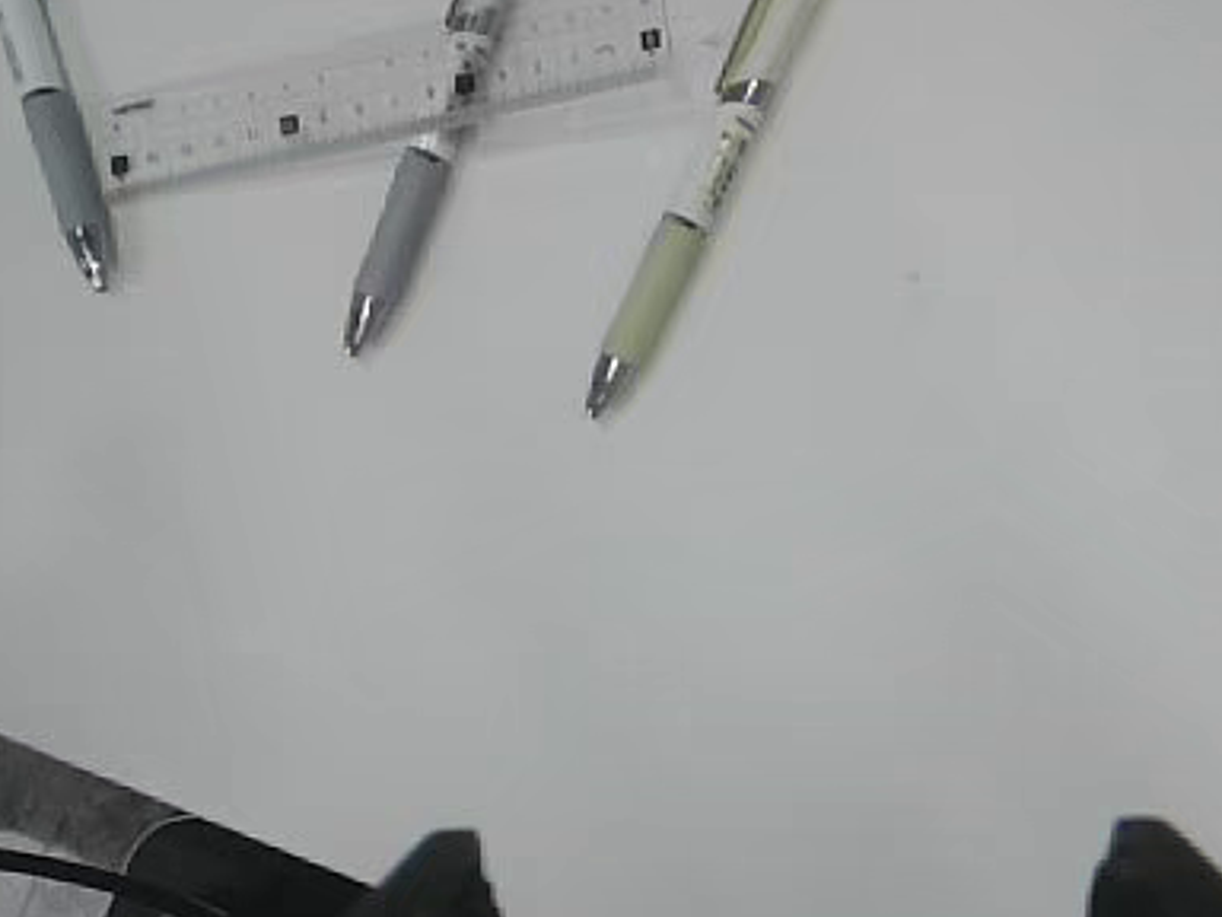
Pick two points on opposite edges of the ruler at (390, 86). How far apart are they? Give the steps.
Actual span ≈ 15.6 cm
Endpoints: (101, 157), (667, 20)
Apparent span = √((667 - 101)² + (157 - 20)²) = 582 px
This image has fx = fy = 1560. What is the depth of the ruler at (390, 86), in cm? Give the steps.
Distance = focal length · actual span / apparent span = 1560 · 15.6 / 582 = 41.8 cm
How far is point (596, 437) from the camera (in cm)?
39.9
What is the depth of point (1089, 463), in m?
0.385
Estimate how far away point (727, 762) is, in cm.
38.7
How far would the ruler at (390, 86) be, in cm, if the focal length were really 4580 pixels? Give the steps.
Distance = focal length · actual span / apparent span = 4580 · 15.6 / 582 = 122.8 cm
